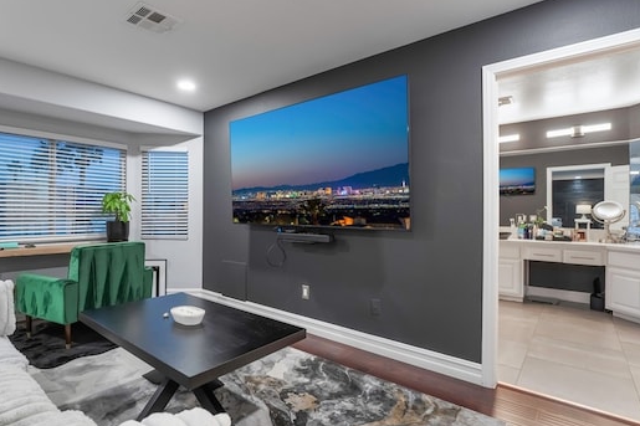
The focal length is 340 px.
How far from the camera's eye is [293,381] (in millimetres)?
2369

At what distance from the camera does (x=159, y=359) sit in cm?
156

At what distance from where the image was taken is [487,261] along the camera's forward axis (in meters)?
2.44

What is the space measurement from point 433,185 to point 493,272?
0.73 metres

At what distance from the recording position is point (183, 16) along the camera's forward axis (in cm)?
226

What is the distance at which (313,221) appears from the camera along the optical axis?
125 inches

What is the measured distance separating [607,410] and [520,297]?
273 centimetres

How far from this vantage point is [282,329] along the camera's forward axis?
2009 mm

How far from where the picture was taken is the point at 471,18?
2.43m

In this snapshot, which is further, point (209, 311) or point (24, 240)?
point (24, 240)

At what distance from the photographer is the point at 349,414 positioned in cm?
202

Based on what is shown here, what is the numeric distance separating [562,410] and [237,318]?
2.05 metres

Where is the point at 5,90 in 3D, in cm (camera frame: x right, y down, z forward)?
(-272, -106, 274)

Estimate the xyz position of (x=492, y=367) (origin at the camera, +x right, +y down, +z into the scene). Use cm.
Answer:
(115, 104, 243)

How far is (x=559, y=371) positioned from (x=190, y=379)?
2704mm

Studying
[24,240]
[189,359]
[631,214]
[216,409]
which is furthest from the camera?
[631,214]

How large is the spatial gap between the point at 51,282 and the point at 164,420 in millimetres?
2715

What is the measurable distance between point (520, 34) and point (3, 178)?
15.8ft

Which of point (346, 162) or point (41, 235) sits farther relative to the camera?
point (41, 235)

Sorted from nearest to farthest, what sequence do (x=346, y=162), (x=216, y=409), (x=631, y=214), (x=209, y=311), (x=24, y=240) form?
1. (x=216, y=409)
2. (x=209, y=311)
3. (x=346, y=162)
4. (x=24, y=240)
5. (x=631, y=214)

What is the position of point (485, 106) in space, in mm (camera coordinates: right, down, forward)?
(1123, -736, 2446)

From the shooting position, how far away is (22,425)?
3.78 ft

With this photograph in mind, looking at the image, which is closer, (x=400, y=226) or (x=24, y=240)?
(x=400, y=226)
